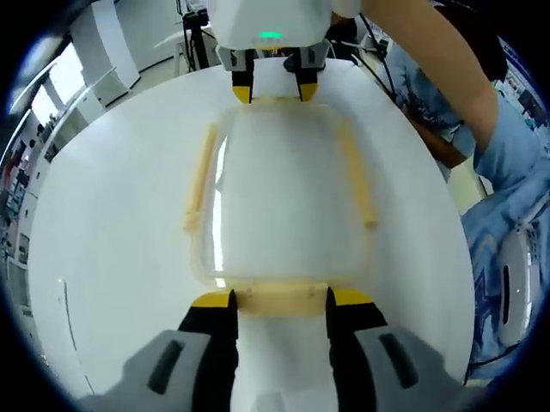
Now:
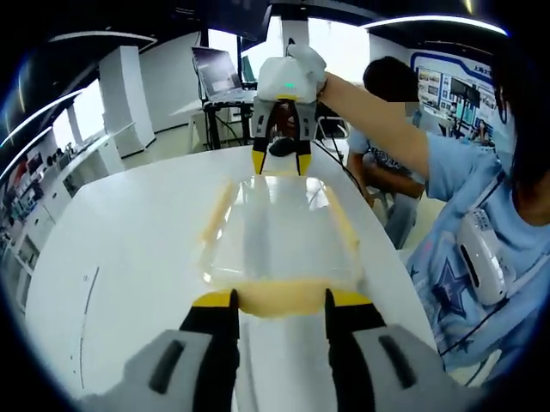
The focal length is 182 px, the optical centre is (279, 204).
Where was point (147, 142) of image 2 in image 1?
[131, 83]
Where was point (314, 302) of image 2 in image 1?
moved
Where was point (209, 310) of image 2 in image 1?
on the gripper
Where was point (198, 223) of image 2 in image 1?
[165, 206]
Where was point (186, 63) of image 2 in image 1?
out of view
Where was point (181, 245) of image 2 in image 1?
[142, 255]
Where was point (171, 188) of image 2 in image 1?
[130, 138]
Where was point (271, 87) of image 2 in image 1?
moved
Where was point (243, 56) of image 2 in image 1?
out of view
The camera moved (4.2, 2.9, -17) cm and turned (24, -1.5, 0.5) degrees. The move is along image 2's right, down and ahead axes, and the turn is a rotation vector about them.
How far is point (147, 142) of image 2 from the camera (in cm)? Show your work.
In image 1: (131, 83)
Lens distortion: too large to triangulate
Estimated depth ≈ 308.3 cm
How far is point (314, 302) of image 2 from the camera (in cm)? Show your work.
In image 1: it moved, so can't triangulate
Estimated depth ≈ 10.4 cm
